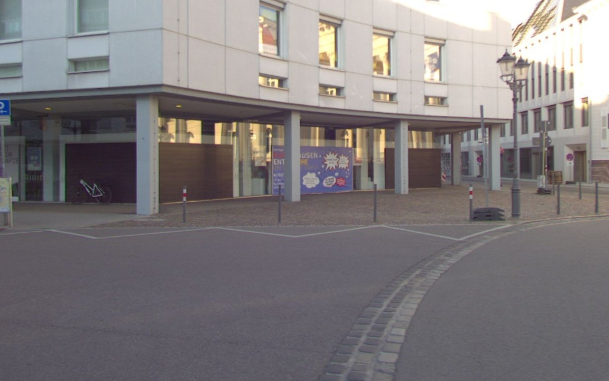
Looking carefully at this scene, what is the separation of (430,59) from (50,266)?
18234 mm

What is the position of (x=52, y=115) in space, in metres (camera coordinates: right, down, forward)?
(-9.67, -2.80, 18.81)

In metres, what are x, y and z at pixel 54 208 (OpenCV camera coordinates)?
(-8.74, 0.61, 17.39)

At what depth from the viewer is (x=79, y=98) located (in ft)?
48.7

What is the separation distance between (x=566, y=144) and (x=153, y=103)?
37.0m

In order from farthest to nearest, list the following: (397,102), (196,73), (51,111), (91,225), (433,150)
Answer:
1. (433,150)
2. (397,102)
3. (51,111)
4. (196,73)
5. (91,225)

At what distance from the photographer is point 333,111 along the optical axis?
66.2ft

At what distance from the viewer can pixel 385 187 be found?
26135 mm

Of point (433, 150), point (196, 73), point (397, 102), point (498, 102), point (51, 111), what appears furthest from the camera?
point (433, 150)

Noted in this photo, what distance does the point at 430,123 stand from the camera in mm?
24078

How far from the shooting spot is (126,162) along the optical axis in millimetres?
17831

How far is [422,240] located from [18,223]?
1092cm

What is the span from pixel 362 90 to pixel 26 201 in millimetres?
14721

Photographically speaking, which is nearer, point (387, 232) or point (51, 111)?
point (387, 232)

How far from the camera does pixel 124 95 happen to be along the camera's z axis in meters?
14.3

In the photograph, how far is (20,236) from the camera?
35.9 ft

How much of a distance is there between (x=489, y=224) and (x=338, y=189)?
12503 mm

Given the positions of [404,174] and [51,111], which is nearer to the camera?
[51,111]

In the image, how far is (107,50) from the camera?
46.7 ft

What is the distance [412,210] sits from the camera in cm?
1716

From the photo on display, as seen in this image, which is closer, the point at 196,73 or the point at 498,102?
the point at 196,73

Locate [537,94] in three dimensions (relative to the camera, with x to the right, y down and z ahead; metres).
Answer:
(21.92, -8.73, 45.29)

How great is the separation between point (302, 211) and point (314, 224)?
3.92m
